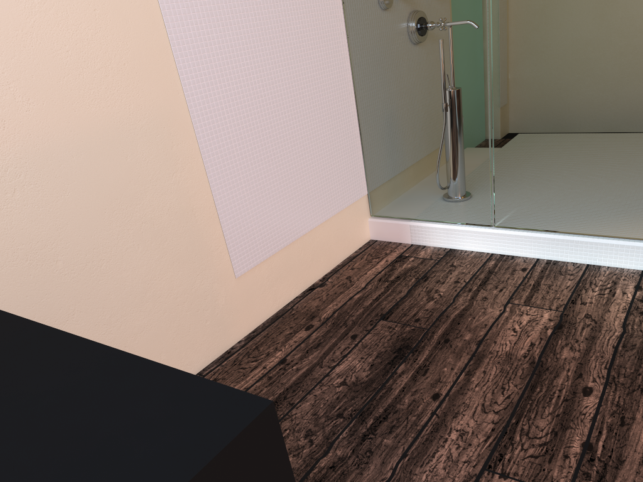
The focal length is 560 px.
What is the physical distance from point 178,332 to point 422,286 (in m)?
1.10

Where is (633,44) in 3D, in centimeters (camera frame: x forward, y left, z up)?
(202, -113, 79)

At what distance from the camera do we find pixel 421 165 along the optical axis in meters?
2.71

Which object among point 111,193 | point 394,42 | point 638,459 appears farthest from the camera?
point 394,42

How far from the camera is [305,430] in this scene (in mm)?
1759

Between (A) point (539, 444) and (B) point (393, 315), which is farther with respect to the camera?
(B) point (393, 315)

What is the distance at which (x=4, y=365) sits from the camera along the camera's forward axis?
0.80 meters

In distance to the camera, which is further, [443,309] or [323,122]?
[323,122]

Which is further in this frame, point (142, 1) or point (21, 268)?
point (142, 1)

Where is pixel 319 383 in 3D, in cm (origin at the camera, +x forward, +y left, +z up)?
(196, 1, -42)

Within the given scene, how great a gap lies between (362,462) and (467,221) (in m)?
1.48

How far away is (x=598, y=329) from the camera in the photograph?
2010 mm

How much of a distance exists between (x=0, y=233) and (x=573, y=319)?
191 cm

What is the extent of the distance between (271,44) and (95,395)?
71.9 inches

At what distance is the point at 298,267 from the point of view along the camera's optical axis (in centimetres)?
255

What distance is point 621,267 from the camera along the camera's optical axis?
7.85 ft

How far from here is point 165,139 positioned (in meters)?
1.84

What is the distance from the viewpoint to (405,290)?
2.49 meters

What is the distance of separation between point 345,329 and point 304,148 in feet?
2.69

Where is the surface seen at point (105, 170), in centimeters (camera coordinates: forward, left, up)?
(167, 65, 28)

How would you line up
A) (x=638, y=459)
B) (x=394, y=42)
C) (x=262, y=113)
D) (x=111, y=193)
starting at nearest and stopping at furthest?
1. (x=638, y=459)
2. (x=111, y=193)
3. (x=262, y=113)
4. (x=394, y=42)

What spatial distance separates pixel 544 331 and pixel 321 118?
1322 mm

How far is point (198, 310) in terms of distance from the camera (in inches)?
81.5
